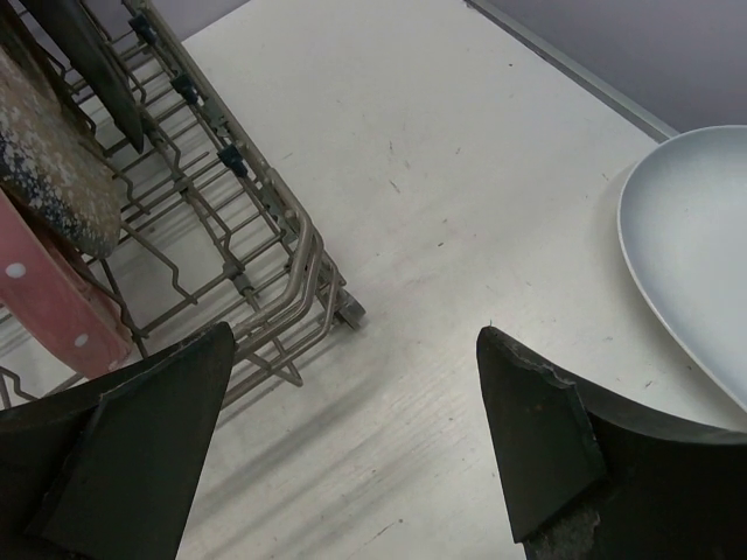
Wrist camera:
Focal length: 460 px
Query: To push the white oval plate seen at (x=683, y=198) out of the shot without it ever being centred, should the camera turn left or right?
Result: left
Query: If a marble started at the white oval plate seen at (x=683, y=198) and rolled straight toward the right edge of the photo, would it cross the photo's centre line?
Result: no
